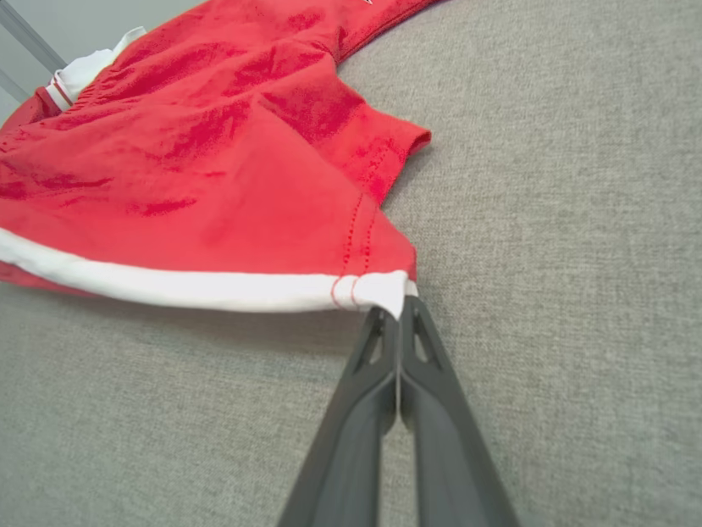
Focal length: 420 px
Q1. Going by depth from the camera, is pixel (x=96, y=213) the nearer one relative to pixel (x=544, y=76)?
A1. No.

Q2. Going by depth from the camera, is pixel (x=132, y=52) the nearer one relative to pixel (x=667, y=113)?
A2. No.

Q3. Going by depth from the camera, is pixel (x=160, y=52) the nearer one relative to pixel (x=635, y=500)?
A3. No.

Q4. Camera distance of pixel (x=162, y=277)?
A4. 16.2 cm.

